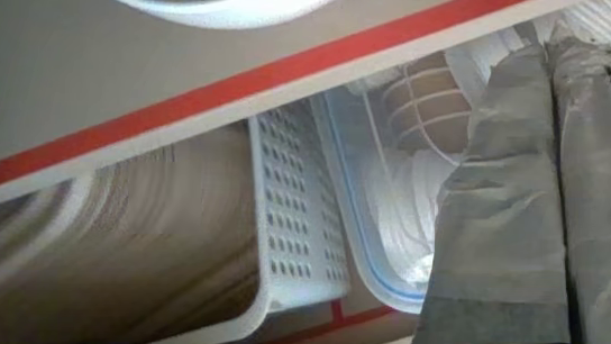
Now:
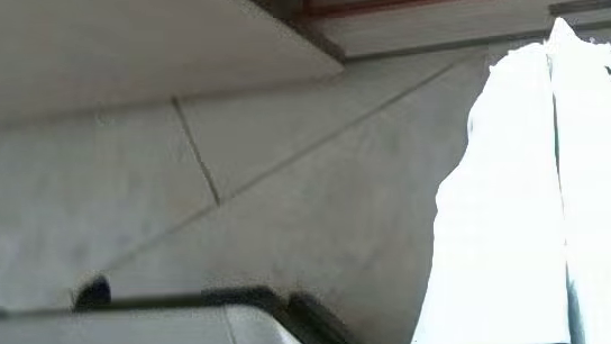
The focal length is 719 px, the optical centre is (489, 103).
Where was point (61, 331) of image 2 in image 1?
out of view
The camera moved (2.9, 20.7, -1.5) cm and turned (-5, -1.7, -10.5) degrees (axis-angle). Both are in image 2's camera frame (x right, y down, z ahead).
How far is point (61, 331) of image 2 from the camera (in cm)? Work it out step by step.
In image 1: out of view, so can't triangulate
Depth ≈ 47.0 cm
